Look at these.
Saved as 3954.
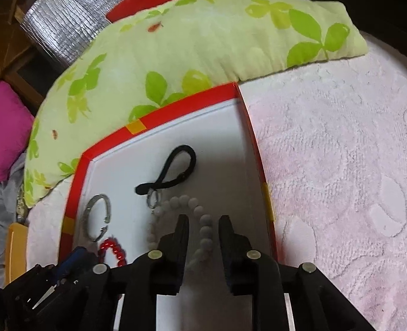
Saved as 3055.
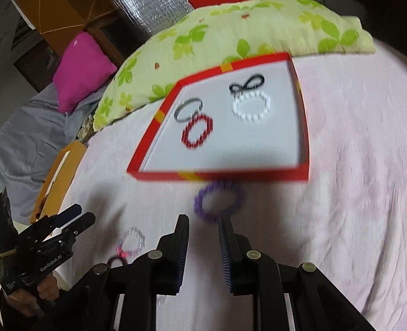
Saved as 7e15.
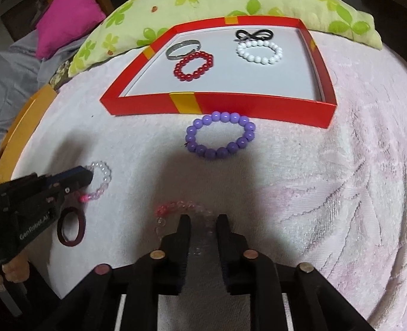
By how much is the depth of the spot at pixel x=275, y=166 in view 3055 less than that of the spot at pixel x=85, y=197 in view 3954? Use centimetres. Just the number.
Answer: 4.1
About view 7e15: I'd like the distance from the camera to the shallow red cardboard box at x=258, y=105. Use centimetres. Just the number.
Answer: 14.7
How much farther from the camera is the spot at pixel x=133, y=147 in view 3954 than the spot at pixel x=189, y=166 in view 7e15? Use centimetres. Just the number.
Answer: 7.9
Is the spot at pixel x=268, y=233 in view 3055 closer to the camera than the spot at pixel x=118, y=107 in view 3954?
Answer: yes
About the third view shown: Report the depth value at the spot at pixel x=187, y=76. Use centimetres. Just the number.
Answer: 21.0
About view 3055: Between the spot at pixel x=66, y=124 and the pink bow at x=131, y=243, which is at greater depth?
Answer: spot at pixel x=66, y=124
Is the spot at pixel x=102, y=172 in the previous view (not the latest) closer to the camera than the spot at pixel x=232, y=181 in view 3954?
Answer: no
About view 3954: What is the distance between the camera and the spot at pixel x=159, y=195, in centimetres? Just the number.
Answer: 17.6
